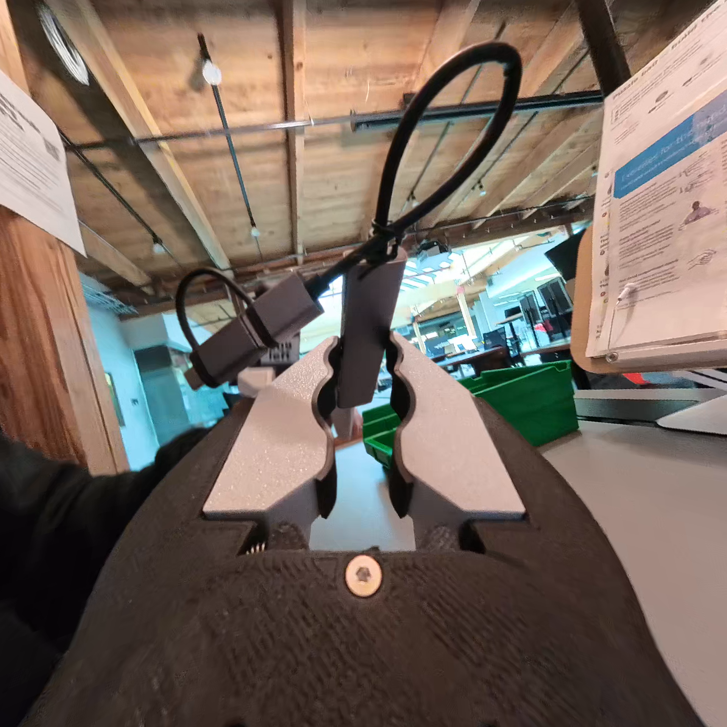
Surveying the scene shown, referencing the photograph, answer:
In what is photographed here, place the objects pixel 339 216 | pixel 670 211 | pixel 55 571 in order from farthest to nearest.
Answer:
1. pixel 339 216
2. pixel 670 211
3. pixel 55 571

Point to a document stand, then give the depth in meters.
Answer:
[660, 236], 0.347 meters

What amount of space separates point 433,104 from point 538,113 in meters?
1.726

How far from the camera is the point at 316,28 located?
7.415ft

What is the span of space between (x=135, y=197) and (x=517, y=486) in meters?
4.490

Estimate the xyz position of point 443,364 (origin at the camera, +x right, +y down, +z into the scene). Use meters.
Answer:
(0.957, 0.007, 3.663)

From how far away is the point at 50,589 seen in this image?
0.910 ft

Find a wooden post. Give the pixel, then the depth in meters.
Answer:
(39, 334), 0.687 meters

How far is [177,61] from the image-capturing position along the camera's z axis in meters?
2.216

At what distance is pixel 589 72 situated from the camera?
345.6 cm

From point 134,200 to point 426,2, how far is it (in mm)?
3290

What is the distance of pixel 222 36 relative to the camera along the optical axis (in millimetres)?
2150

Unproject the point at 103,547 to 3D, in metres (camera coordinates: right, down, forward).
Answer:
(-0.254, 0.180, 0.298)

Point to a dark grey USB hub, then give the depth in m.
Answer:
[367,299], 0.116 m

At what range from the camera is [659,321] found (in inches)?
12.72

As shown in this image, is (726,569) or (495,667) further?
(726,569)

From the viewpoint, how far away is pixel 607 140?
46.1cm

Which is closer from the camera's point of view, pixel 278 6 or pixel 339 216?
pixel 278 6

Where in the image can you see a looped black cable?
[452, 130]

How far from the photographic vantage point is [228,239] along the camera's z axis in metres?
4.601

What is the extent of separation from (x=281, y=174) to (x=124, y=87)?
1.764 metres

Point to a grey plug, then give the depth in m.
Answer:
(255, 334), 0.125 m
